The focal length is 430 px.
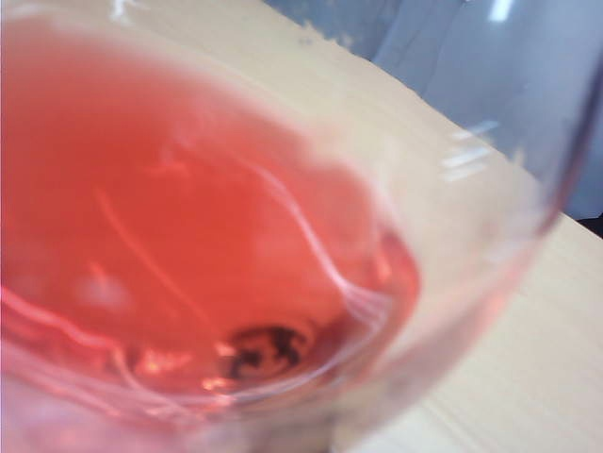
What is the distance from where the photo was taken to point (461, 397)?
0.270 m

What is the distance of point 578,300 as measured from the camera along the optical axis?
393 millimetres

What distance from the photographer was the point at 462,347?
29.9 cm

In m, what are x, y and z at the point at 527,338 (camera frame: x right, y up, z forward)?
(0.169, -0.087, 0.331)

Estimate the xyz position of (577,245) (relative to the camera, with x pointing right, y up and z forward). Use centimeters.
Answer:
(28.8, -2.2, 46.0)

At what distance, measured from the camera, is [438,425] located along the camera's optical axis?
0.824 ft

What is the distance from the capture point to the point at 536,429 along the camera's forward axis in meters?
0.276

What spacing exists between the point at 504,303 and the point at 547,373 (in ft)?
0.192

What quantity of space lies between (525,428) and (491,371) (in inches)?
1.52

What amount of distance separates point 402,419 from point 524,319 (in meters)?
0.160

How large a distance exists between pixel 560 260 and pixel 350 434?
1.021 ft

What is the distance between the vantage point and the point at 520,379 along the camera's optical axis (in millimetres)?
300

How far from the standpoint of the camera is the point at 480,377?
287 mm

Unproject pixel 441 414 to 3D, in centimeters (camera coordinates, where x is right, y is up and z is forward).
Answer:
(8.0, -11.3, 25.7)

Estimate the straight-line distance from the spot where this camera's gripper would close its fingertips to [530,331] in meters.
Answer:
0.309

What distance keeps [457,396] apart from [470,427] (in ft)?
0.059

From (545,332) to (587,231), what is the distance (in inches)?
8.31

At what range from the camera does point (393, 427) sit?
0.240m

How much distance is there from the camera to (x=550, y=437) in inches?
10.88
